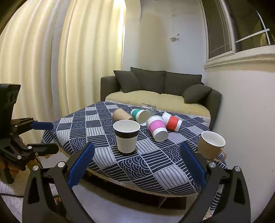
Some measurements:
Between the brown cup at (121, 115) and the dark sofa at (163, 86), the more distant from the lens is the dark sofa.
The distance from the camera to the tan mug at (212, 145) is 0.248 m.
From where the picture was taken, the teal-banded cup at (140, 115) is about 0.475 m away.
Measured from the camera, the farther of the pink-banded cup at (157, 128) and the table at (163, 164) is the pink-banded cup.
